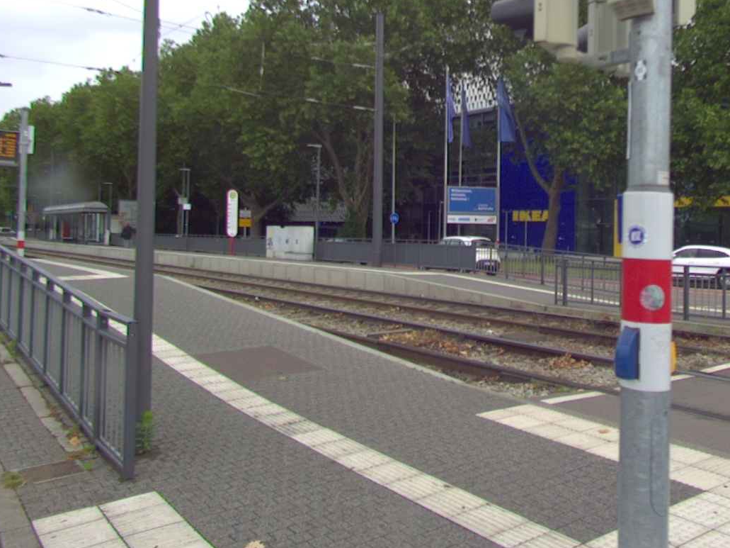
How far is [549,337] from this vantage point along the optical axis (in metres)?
11.1

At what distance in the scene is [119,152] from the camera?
6595 cm

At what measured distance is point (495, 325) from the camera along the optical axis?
12065mm

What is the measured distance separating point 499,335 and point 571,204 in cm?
5647

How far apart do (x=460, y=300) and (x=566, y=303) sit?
8.34ft

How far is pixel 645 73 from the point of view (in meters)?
37.1

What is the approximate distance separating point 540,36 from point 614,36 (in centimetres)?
33

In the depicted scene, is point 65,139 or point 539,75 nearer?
point 539,75

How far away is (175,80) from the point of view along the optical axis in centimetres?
6584

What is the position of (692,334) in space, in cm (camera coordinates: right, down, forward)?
(508, 94, 1049)

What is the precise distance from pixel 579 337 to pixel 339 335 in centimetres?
384

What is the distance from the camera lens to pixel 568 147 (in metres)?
35.0

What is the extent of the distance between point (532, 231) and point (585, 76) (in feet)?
115

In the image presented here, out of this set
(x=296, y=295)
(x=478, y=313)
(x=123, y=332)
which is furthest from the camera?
(x=296, y=295)

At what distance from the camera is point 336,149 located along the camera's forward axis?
60509 millimetres

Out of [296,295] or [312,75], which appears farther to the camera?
[312,75]

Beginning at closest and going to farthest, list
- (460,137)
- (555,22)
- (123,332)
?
(555,22)
(123,332)
(460,137)

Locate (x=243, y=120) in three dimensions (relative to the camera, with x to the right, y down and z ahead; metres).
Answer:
(-7.65, -9.60, 46.29)

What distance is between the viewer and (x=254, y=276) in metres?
26.7

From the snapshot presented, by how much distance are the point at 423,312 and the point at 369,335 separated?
3894mm

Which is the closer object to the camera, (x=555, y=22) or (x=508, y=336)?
(x=555, y=22)

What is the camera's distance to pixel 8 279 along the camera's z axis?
8385 millimetres

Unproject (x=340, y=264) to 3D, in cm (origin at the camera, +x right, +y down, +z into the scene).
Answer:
(-87, -36, 2767)
